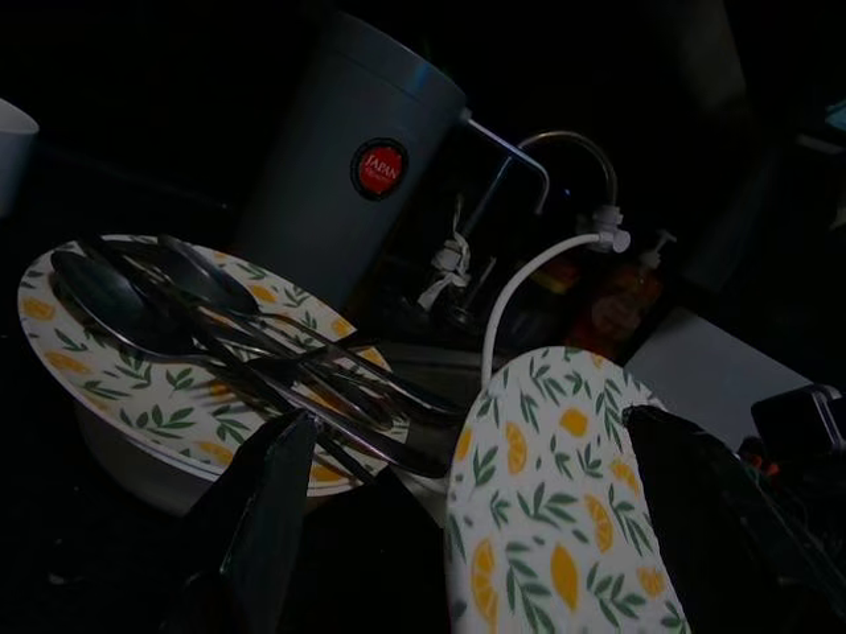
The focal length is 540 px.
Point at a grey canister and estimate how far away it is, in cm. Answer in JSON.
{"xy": [374, 108], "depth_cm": 37.8}
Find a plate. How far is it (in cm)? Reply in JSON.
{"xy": [553, 551], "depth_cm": 18.9}
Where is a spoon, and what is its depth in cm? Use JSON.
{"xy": [103, 293], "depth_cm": 22.4}
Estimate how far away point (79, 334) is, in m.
0.21
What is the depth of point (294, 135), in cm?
38.8
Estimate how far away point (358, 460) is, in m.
0.24
